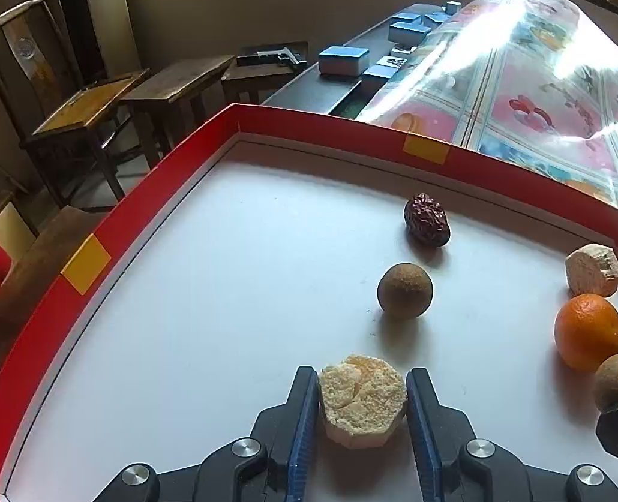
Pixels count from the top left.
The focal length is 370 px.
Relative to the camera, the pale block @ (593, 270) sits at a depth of 134 mm.
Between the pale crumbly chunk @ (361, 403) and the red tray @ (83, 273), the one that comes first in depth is the pale crumbly chunk.
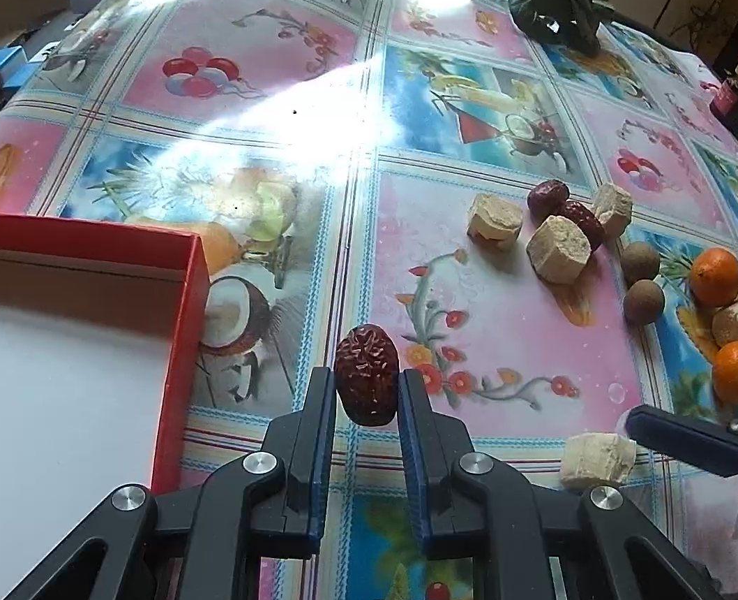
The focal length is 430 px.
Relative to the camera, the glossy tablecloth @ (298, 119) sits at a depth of 218 mm.
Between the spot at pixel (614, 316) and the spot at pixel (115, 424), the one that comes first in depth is the spot at pixel (115, 424).
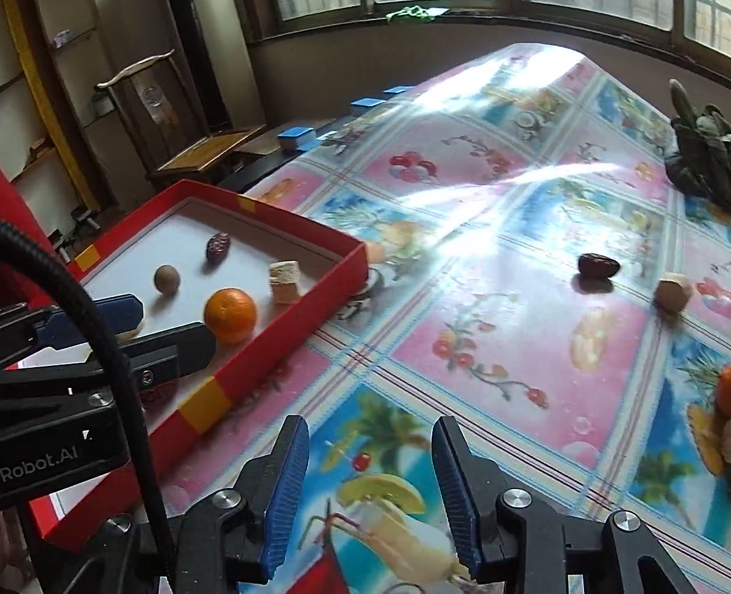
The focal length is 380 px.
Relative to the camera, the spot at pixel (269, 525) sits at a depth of 66 mm.
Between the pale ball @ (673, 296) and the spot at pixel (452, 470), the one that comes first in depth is the spot at pixel (452, 470).
